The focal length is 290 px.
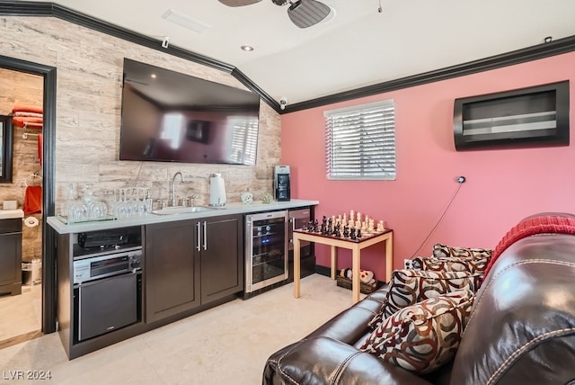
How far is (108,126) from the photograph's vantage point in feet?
8.96

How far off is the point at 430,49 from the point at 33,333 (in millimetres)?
4257

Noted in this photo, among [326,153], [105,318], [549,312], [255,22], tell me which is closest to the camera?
[549,312]

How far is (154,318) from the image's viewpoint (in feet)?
8.14

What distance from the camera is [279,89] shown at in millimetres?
3904

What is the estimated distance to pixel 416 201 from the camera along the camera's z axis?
10.1 ft

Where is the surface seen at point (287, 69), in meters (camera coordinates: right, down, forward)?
(0.01, -1.46, 3.46)

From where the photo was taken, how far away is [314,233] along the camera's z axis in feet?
10.4

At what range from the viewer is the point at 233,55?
10.9 ft

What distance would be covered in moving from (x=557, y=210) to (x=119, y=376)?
3.49 m

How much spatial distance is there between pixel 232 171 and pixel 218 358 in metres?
2.24

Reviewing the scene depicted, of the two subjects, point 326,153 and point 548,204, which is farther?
point 326,153

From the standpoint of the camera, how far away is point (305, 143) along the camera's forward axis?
13.4ft

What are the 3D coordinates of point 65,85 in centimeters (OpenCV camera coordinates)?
(-190, -91, 248)

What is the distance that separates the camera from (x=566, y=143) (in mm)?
2283

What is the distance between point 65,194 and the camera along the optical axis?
2494 mm

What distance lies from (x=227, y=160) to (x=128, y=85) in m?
1.31

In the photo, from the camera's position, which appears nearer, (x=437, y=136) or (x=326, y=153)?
(x=437, y=136)

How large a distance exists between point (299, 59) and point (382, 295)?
102 inches

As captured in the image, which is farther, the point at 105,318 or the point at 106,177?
the point at 106,177

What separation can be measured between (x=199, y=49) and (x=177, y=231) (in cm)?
200

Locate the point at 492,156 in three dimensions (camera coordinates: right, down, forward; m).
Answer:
(1.85, -0.32, 2.62)

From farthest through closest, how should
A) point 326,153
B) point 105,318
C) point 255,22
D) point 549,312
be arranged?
point 326,153, point 255,22, point 105,318, point 549,312
